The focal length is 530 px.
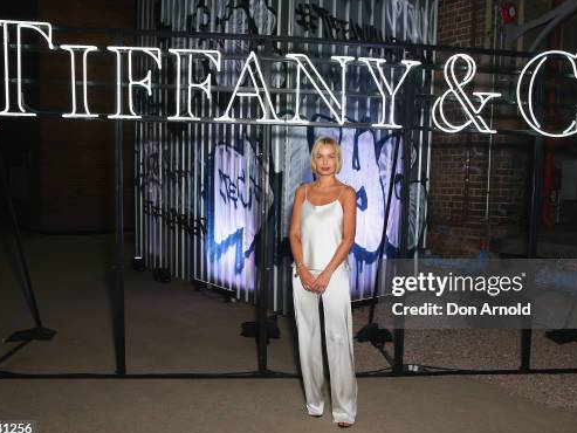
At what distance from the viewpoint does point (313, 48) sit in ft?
21.2

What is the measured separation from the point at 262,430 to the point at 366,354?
1866mm

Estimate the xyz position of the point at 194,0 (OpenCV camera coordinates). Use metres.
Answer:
(-1.42, -3.28, 8.11)

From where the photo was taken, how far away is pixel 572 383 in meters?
4.55

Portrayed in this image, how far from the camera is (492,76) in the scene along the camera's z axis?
7105mm

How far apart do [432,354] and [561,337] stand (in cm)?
155

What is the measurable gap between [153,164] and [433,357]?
6.13 metres

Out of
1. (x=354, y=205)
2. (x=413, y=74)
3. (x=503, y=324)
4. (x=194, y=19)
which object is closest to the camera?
(x=354, y=205)

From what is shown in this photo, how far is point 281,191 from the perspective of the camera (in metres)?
6.39

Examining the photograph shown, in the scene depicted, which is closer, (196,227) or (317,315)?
(317,315)

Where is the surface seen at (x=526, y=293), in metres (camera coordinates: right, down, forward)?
(3.12, 1.01, 6.80)

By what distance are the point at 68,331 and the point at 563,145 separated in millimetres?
7670

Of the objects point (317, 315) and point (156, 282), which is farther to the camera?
point (156, 282)

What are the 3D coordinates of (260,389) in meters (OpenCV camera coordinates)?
(-0.23, 1.43, 4.38)

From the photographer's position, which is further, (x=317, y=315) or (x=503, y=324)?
(x=503, y=324)

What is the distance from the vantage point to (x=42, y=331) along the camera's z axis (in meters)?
5.63

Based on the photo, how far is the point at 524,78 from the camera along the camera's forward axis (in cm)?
681

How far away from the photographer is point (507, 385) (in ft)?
14.8

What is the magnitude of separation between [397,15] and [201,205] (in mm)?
3938

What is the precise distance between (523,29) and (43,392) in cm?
695

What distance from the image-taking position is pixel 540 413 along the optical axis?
394 cm

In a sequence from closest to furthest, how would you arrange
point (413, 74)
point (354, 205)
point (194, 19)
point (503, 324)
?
point (354, 205)
point (413, 74)
point (503, 324)
point (194, 19)

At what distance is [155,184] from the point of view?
935cm
